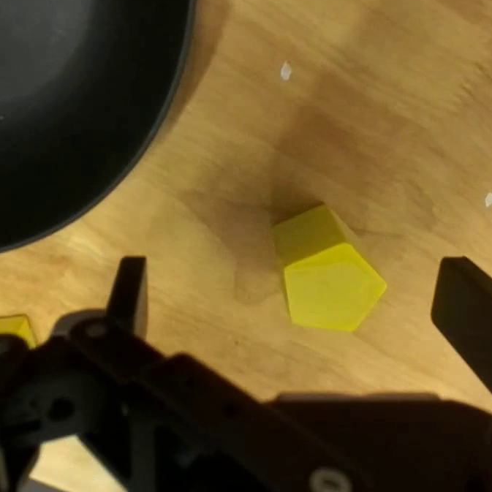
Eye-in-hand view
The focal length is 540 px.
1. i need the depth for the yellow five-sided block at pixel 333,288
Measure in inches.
7.9 inches
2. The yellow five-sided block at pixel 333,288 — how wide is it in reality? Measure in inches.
1.3 inches
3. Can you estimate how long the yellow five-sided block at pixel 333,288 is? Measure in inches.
2.1 inches
